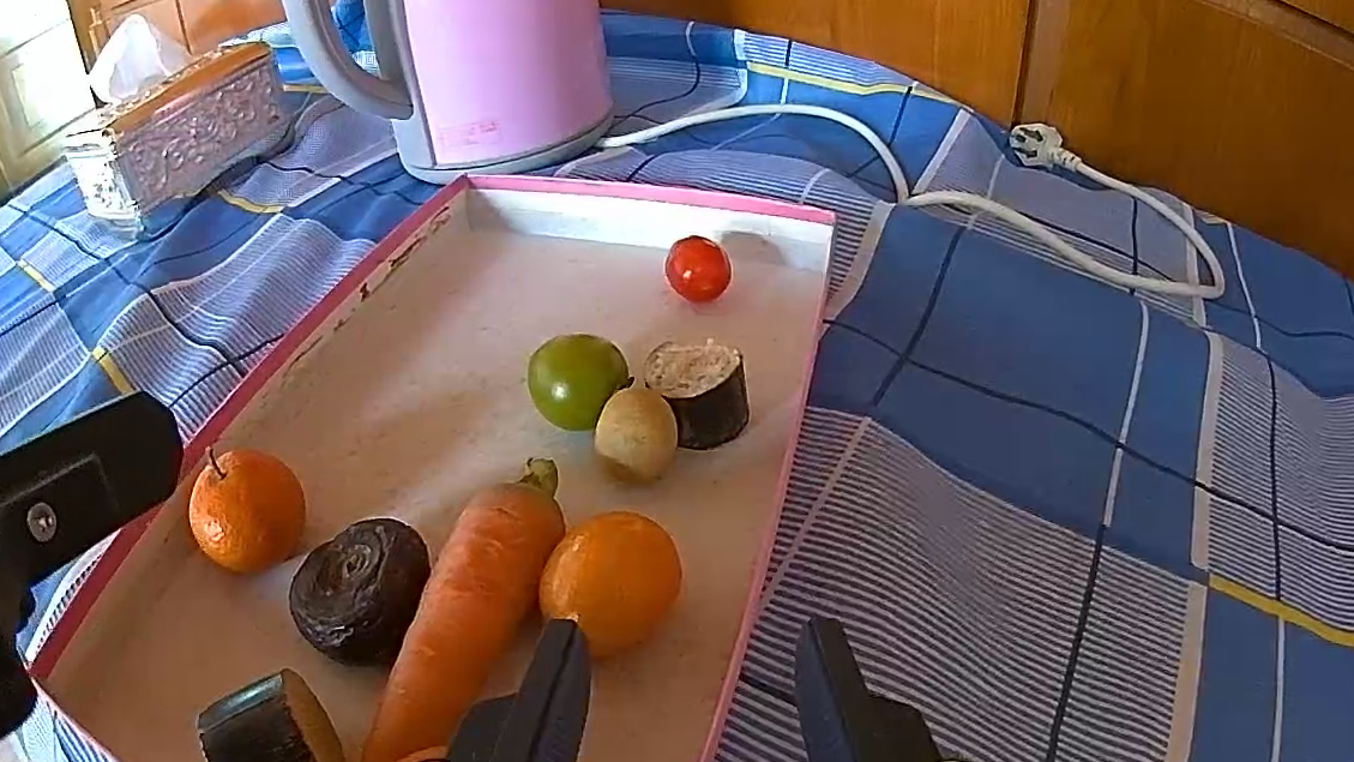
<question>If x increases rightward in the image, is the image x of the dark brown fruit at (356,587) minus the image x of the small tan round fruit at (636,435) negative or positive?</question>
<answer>Negative.</answer>
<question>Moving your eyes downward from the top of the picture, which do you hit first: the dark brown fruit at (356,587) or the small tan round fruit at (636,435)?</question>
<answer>The small tan round fruit.</answer>
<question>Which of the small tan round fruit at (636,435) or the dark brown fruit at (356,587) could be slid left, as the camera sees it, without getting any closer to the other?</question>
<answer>The dark brown fruit.</answer>
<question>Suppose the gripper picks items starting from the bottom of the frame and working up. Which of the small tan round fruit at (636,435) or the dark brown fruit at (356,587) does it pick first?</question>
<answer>The dark brown fruit.</answer>
